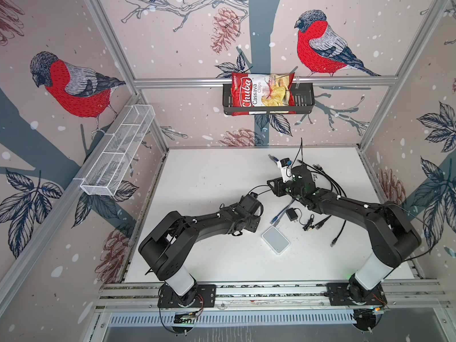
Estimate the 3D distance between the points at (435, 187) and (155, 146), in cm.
133.6
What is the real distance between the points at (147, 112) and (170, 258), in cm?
68.6
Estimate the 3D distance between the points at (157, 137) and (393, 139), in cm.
125.4
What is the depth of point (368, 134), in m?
1.21
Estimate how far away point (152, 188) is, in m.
1.12
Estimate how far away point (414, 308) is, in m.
0.75
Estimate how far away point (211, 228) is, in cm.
55.9
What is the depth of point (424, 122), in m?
0.82
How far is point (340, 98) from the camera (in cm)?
106.1
